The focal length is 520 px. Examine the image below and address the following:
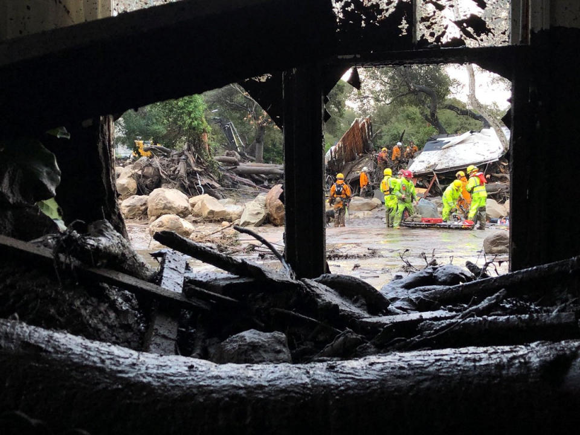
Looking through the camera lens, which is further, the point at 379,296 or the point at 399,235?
the point at 399,235

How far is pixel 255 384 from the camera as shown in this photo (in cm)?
152

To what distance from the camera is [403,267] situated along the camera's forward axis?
8836 millimetres

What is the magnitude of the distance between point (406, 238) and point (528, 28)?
941 cm

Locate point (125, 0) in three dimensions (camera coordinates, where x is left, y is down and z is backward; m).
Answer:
(1.50, -1.97, -4.78)

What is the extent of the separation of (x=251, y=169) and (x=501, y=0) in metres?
19.9

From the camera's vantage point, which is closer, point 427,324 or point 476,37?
point 427,324

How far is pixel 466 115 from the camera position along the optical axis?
34031 mm

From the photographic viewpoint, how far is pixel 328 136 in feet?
128

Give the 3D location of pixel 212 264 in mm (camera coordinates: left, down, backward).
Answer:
(526, 319, -3578)

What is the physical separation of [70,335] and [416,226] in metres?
15.1

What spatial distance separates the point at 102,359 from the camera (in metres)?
1.60

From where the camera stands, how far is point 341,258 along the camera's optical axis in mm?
10375

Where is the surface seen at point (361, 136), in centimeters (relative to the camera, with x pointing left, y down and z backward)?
(-330, -372, -2419)

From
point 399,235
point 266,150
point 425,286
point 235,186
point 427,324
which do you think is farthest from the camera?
point 266,150

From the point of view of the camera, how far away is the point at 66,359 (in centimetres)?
156

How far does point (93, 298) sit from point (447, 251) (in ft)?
30.7

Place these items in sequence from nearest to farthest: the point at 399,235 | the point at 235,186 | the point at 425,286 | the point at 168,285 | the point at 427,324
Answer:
the point at 427,324 < the point at 168,285 < the point at 425,286 < the point at 399,235 < the point at 235,186

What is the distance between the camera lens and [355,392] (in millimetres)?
1493

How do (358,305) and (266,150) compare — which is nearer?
(358,305)

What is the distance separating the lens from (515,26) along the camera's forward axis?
464 centimetres

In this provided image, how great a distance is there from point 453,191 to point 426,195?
607cm

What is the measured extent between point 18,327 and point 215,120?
29.1 metres
